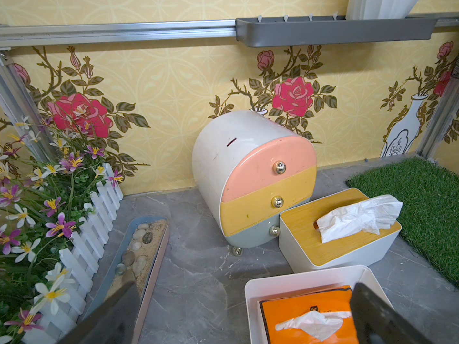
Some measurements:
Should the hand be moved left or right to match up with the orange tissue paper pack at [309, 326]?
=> right
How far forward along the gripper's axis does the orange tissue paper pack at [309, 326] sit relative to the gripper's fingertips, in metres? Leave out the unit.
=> 0.111
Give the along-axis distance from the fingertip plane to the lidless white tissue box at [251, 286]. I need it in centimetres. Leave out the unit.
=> 16.6
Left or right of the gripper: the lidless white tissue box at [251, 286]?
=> right
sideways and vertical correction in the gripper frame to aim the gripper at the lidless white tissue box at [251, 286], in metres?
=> 0.017 to the right; 0.218 down
